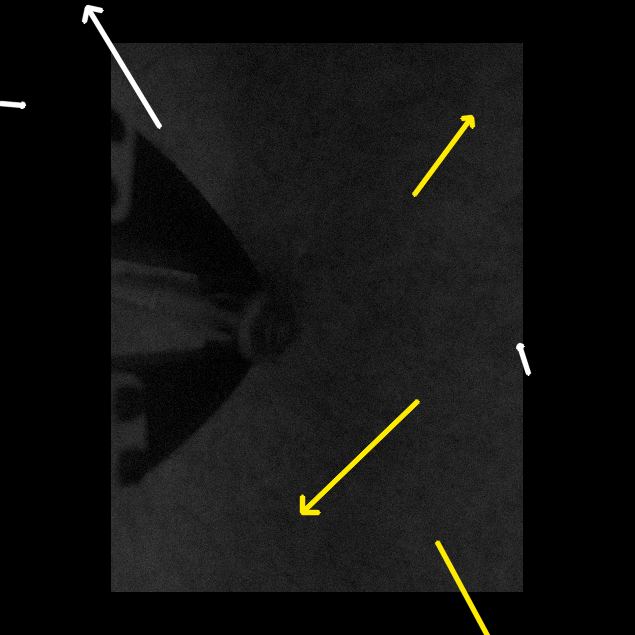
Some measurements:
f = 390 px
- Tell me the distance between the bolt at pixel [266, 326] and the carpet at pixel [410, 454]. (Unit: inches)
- Just about 2.1 inches.
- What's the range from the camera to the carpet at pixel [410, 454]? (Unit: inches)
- Roughly 4.2 inches.
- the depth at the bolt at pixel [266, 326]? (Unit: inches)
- Approximately 4.1 inches.
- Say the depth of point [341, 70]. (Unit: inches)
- 4.0 inches from the camera.
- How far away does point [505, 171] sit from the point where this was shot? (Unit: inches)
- Roughly 3.5 inches from the viewpoint.
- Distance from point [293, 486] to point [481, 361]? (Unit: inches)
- Straight line: 2.8 inches.
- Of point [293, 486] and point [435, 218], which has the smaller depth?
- Point [435, 218] is nearer.
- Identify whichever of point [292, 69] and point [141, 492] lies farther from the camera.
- Farther: point [141, 492]
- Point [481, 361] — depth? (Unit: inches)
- That's 3.8 inches.
